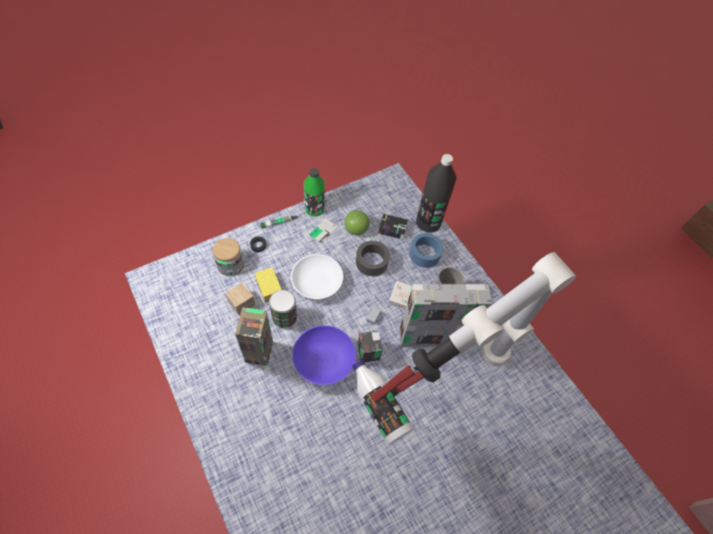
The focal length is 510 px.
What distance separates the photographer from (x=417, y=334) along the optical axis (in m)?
1.421

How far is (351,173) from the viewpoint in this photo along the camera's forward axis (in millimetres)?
2880

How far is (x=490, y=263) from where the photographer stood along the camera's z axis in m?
2.614

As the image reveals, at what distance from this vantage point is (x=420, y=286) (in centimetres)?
129.1

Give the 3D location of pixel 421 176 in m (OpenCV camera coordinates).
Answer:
(0.365, -0.510, 2.895)

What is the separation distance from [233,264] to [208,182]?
1.403 metres

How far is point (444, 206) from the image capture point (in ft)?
5.267

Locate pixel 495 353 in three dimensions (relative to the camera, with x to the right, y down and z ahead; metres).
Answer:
(0.395, 0.246, 1.452)

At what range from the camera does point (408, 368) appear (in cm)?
108.4

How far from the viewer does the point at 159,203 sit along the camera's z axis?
106.17 inches

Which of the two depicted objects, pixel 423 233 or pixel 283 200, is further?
pixel 283 200

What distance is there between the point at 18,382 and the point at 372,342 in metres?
1.677

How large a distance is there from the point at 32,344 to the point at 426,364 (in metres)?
1.961

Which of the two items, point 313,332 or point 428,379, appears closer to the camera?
point 428,379

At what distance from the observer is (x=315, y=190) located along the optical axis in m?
1.614

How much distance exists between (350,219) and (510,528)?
0.968 m

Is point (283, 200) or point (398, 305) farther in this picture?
point (283, 200)
